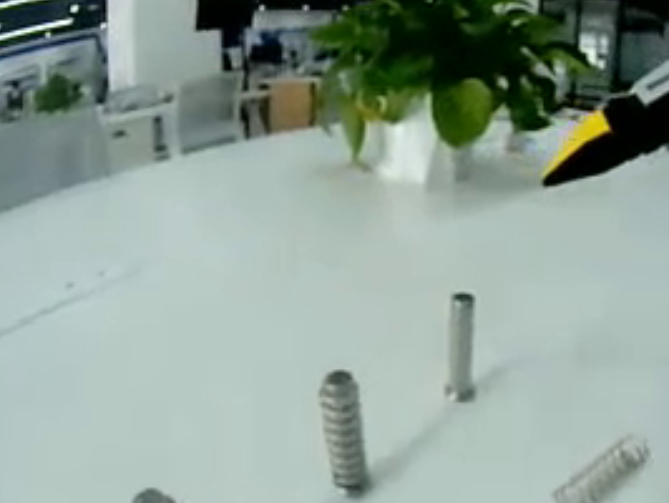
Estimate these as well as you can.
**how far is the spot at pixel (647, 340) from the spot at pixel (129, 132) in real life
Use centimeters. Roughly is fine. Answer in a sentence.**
A straight line from the spot at pixel (129, 132) to the spot at pixel (647, 340) would be 284 centimeters long.

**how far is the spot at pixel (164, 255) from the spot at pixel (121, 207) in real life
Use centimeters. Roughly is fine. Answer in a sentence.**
A straight line from the spot at pixel (121, 207) to the spot at pixel (164, 255) would be 29 centimeters long.

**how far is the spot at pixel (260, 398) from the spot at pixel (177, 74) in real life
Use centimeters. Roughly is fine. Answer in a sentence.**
A straight line from the spot at pixel (177, 74) to the spot at pixel (260, 398) would be 505 centimeters long.

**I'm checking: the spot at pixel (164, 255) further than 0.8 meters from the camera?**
no

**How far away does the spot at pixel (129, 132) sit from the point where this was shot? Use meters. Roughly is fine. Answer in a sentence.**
The camera is separated from the spot at pixel (129, 132) by 2.70 meters.

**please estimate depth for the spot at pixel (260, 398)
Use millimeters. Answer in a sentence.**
The spot at pixel (260, 398) is at a depth of 292 millimeters.

